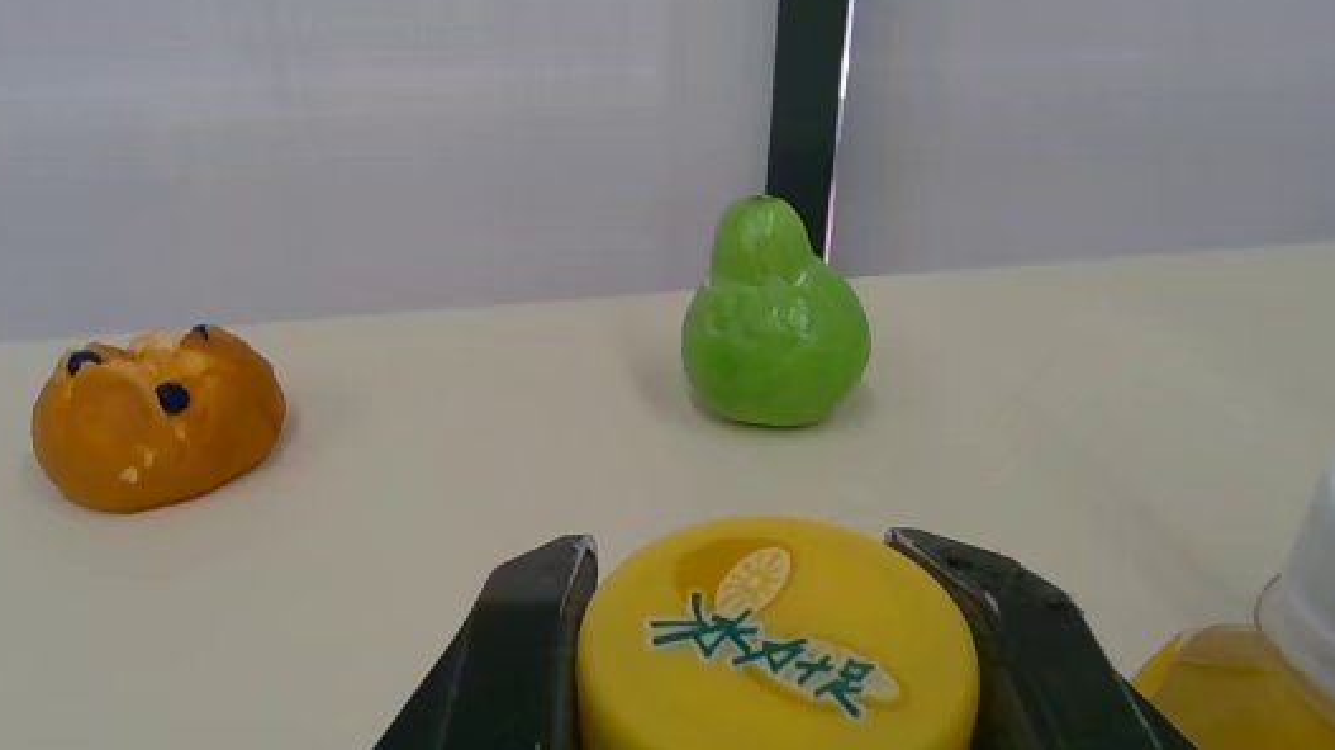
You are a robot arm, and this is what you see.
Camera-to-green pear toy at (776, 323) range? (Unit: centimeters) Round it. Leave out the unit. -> 37
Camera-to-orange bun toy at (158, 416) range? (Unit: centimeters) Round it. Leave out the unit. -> 34
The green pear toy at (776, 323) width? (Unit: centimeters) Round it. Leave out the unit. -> 7
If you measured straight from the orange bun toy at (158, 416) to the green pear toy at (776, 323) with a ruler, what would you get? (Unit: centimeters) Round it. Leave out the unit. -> 22
